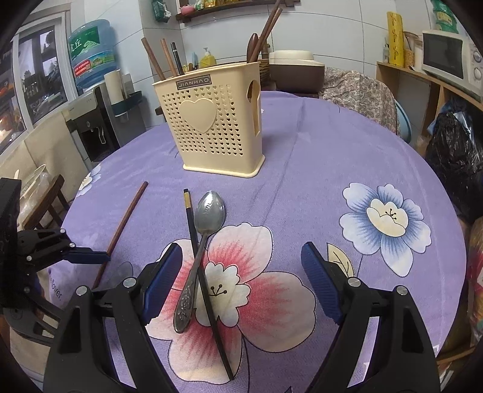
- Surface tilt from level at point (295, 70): 81 deg
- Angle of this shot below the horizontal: 44 deg
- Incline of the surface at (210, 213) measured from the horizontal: 22 deg
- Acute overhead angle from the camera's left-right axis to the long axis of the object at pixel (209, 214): 87 deg
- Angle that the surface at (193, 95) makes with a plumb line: 0 deg
